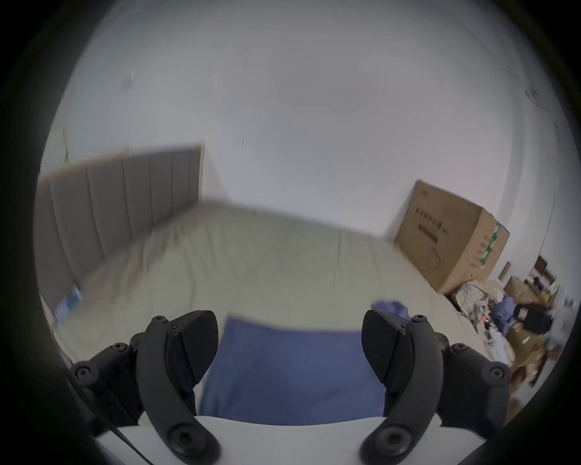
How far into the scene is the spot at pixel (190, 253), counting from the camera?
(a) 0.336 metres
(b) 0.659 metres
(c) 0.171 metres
b
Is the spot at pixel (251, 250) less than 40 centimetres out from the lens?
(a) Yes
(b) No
b
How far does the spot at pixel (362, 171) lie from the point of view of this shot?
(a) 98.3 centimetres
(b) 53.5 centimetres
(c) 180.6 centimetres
a
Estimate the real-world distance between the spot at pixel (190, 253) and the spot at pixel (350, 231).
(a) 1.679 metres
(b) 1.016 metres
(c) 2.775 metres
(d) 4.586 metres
b
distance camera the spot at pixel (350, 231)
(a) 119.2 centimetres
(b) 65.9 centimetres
a
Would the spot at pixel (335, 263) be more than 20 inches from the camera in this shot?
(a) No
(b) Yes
b
